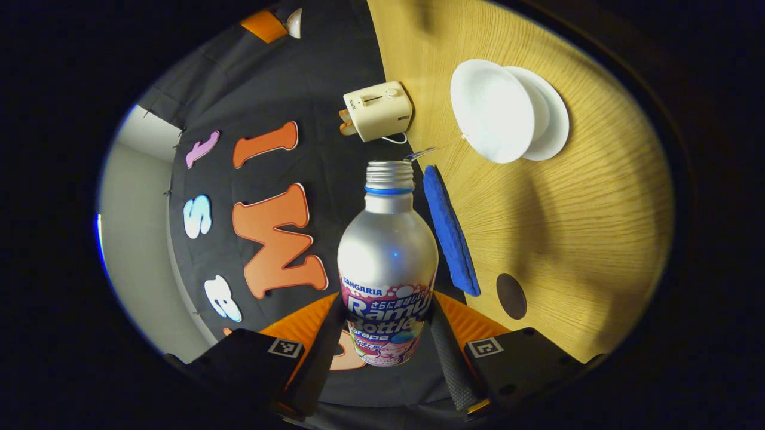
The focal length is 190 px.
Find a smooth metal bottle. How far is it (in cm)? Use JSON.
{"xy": [389, 248], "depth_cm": 9.1}
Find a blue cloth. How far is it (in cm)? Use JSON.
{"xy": [450, 235], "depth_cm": 39.5}
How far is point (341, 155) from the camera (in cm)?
55.9
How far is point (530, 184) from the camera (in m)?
0.151
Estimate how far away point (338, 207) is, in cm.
51.5
